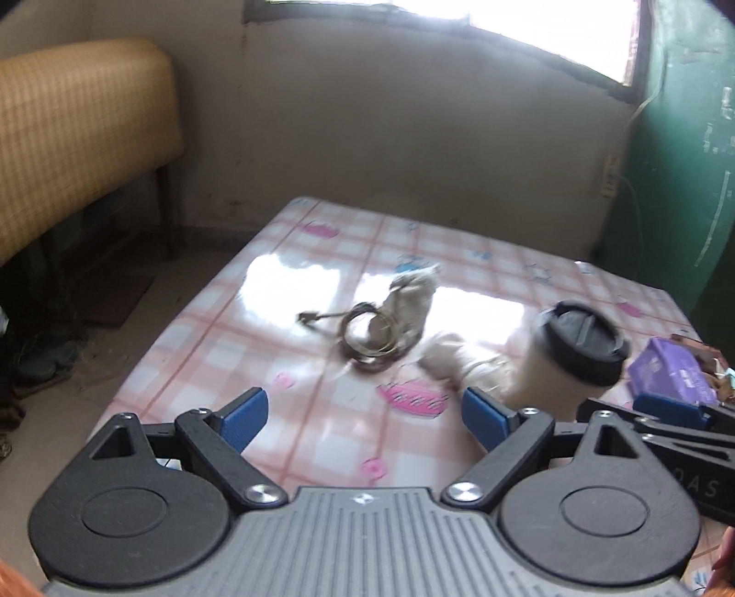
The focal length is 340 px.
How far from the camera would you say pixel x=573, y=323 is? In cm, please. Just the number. 23.1
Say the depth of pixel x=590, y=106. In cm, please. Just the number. 84.6
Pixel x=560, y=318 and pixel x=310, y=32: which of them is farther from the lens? pixel x=310, y=32
